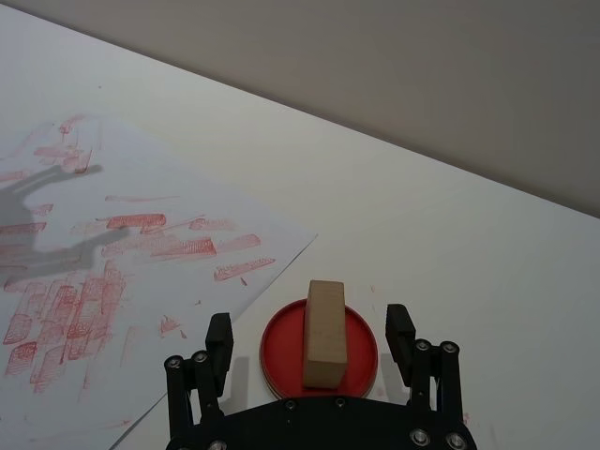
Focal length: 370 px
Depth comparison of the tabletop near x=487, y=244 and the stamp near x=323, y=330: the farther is the tabletop.
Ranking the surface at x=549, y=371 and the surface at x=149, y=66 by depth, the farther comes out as the surface at x=149, y=66.
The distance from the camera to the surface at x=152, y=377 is 8 inches.
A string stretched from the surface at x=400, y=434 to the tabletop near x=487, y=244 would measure 9 inches.
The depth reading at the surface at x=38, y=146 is 13 inches.
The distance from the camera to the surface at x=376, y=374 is 8 inches.
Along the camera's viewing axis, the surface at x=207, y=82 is 17 inches out.
